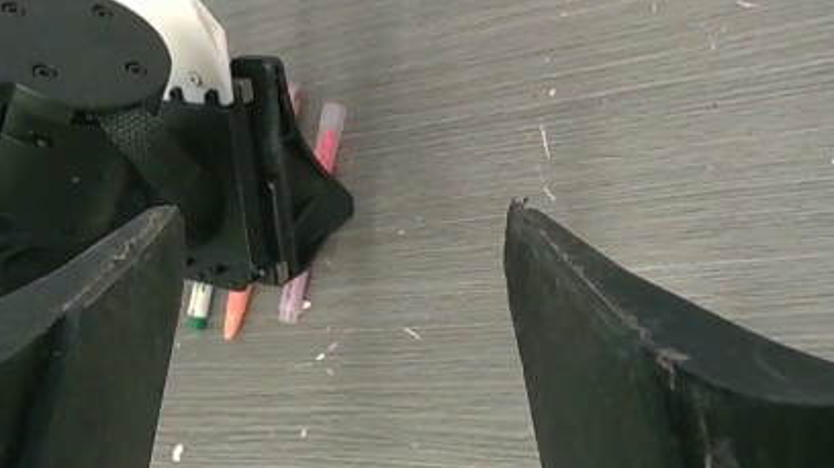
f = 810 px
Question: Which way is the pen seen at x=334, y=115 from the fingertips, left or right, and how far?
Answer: 0.6 cm to the left.

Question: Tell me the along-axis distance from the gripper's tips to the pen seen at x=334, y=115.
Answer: 20.5 cm.

